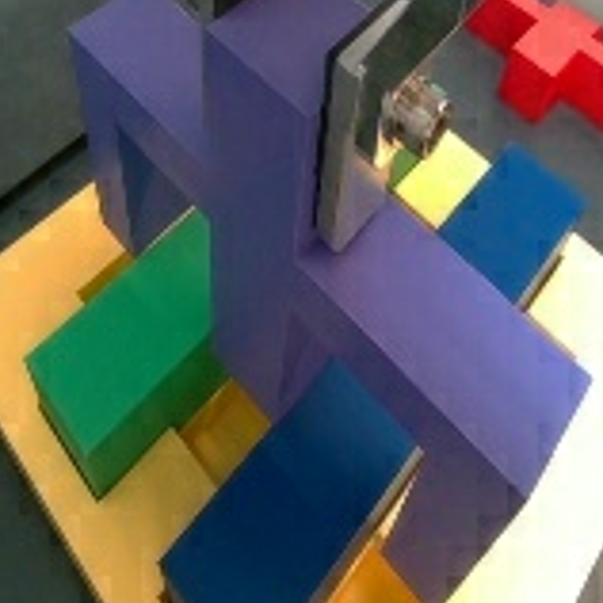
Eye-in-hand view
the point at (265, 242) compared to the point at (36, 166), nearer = the point at (265, 242)
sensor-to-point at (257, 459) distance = 190 millimeters
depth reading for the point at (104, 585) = 195 millimeters
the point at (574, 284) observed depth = 273 millimeters
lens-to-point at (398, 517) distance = 168 millimeters
